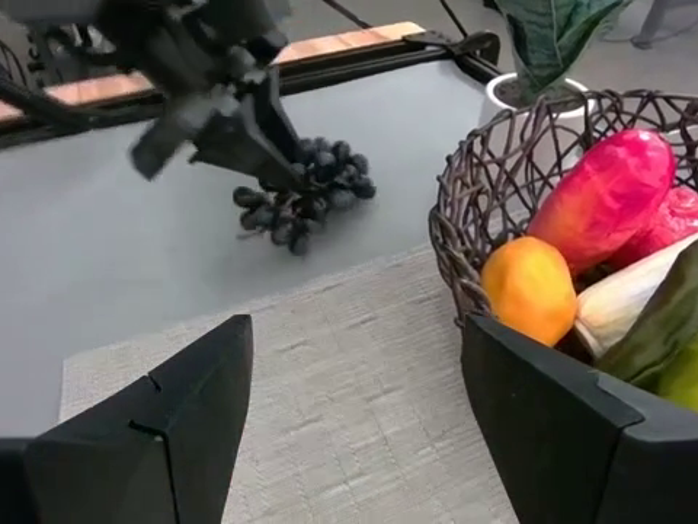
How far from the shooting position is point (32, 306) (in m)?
0.35

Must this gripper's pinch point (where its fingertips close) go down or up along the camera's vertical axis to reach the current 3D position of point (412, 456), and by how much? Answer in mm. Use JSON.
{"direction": "down", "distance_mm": 94}

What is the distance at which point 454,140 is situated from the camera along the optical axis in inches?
20.59

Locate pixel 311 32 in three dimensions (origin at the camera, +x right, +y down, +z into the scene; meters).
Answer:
(-0.236, -1.447, 2.964)

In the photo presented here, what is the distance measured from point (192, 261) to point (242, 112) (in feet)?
0.48

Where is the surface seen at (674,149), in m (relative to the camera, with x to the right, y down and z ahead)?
(0.248, -0.086, 0.373)

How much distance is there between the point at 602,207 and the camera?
291 mm

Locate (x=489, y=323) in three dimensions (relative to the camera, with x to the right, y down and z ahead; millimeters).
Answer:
(29, 13, 100)

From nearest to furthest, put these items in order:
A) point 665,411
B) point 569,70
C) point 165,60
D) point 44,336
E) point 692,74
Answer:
point 665,411 < point 165,60 < point 44,336 < point 569,70 < point 692,74

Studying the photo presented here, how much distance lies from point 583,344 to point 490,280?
64 mm

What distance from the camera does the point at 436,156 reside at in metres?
0.50

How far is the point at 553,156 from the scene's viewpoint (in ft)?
1.24

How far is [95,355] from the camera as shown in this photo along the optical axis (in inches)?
12.69

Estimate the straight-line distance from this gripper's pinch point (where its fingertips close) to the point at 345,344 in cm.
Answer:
22.4

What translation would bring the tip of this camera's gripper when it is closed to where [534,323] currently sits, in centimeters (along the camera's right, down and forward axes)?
(10.3, 1.8, 17.1)

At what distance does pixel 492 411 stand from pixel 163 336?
291mm

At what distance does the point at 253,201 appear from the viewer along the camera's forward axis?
384 millimetres

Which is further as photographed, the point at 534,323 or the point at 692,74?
the point at 692,74

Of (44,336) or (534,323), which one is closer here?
(534,323)

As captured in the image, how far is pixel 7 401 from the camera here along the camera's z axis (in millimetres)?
296

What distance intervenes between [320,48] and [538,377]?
71.7 cm

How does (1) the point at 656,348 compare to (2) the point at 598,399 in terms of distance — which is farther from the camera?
(1) the point at 656,348

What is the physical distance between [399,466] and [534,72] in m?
0.34

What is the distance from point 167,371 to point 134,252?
358mm

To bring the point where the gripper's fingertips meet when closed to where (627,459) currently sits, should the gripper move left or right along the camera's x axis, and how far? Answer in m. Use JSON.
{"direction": "right", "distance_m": 0.029}

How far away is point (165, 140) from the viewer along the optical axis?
250mm

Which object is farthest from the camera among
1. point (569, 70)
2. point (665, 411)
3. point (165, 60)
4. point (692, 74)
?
point (692, 74)
